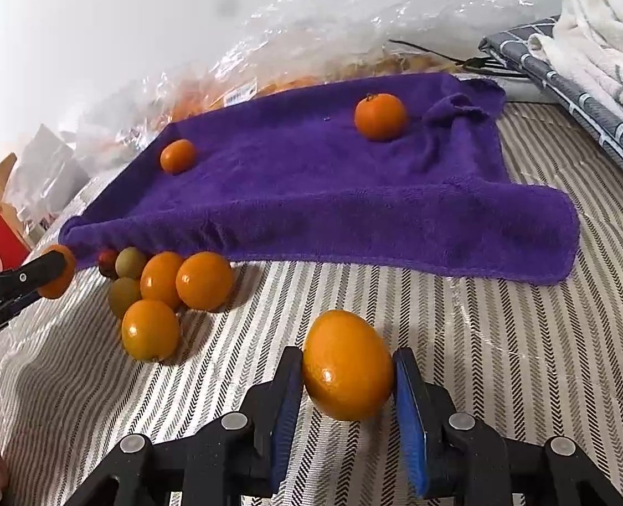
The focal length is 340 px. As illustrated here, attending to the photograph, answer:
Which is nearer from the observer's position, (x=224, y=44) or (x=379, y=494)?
(x=379, y=494)

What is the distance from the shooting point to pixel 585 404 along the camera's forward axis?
3.48 inches

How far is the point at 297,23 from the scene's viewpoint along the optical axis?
377 millimetres

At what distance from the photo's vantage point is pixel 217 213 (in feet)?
0.623

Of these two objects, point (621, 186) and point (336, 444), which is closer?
point (336, 444)

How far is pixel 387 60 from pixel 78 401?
0.433 metres

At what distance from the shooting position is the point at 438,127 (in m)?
0.220

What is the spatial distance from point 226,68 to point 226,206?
0.332 meters

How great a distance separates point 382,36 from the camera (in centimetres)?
33.1

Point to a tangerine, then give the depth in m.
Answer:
(348, 365), 0.101 m

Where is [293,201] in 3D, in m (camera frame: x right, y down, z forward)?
(-0.009, -0.026, 0.171)

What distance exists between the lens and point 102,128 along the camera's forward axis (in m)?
0.454

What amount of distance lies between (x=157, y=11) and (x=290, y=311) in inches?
22.19

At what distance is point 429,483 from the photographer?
60 mm

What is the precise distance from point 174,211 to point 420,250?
14.9cm

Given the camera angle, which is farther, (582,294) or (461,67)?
(461,67)

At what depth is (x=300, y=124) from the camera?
0.333 meters

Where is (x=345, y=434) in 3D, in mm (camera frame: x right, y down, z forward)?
(12, 68, 115)
